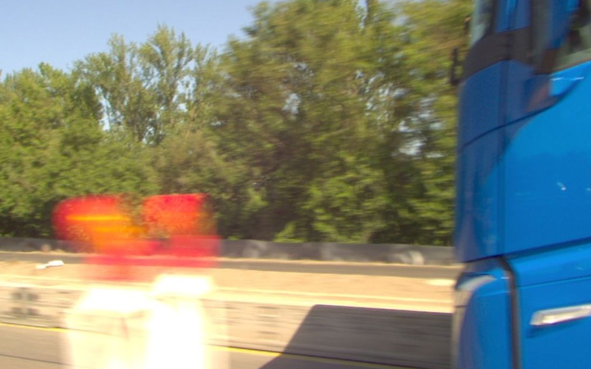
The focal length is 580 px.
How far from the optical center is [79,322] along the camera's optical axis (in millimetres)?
7227

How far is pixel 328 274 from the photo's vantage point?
1191 cm

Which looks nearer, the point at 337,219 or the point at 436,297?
the point at 436,297

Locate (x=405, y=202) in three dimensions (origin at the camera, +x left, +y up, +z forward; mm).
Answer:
(-3017, -493, 16745)

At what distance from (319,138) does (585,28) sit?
14.3 meters

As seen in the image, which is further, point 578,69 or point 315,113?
point 315,113

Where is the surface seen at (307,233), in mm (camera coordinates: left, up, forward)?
(-329, -1456, 17960)

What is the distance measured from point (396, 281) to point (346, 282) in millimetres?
894

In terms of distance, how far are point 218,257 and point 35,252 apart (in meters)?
6.70

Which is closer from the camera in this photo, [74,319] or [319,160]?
[74,319]

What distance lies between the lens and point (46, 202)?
65.9 feet

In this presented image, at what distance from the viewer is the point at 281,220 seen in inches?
749

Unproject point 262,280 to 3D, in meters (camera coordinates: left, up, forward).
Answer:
(0.68, -1.86, 11.64)

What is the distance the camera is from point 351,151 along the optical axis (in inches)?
691

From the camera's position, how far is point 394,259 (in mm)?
15328

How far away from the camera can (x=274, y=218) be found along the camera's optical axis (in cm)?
1934

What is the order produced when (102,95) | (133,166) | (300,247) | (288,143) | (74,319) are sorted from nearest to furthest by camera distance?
1. (74,319)
2. (300,247)
3. (288,143)
4. (133,166)
5. (102,95)

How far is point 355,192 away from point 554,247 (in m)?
13.5

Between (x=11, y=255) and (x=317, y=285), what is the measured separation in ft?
38.1

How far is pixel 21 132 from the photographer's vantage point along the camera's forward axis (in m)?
26.4

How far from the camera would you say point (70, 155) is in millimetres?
19457

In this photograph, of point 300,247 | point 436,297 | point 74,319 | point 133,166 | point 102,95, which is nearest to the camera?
point 74,319

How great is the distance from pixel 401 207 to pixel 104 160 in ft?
36.5
